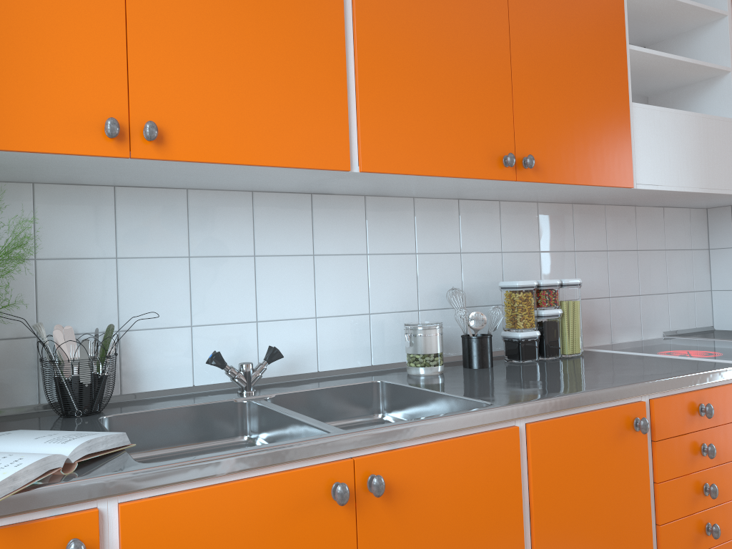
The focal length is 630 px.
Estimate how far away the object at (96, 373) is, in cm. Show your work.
Edges: (94, 335), (97, 407)
True span: about 16.9 cm
Apparent span = sqrt((97 - 94)^2 + (407 - 335)^2) = 72 px
Depth = focal length * true span / apparent span = 630 * 16.9 / 72 = 147.9 cm
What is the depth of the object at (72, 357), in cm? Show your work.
Edges: (67, 326), (78, 382)
True span: about 13.8 cm
Apparent span = sqrt((78 - 67)^2 + (382 - 326)^2) = 57 px
Depth = focal length * true span / apparent span = 630 * 13.8 / 57 = 152.5 cm
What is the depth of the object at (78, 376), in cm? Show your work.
Edges: (72, 327), (76, 415)
True span: about 20.7 cm
Apparent span = sqrt((76 - 72)^2 + (415 - 327)^2) = 88 px
Depth = focal length * true span / apparent span = 630 * 20.7 / 88 = 148.2 cm
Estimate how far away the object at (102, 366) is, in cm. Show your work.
Edges: (109, 324), (98, 399)
True span: about 17.9 cm
Apparent span = sqrt((109 - 98)^2 + (399 - 324)^2) = 76 px
Depth = focal length * true span / apparent span = 630 * 17.9 / 76 = 148.4 cm
